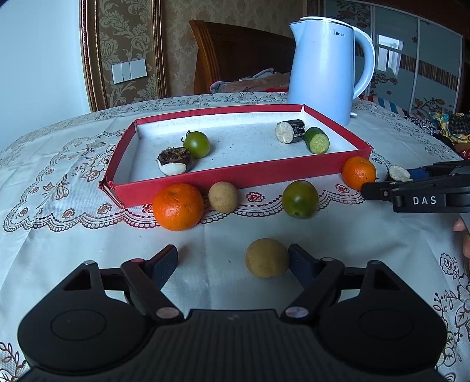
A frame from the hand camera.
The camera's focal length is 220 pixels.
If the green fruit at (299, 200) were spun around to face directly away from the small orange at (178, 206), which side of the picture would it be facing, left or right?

right

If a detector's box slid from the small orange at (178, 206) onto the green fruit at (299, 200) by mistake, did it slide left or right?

right

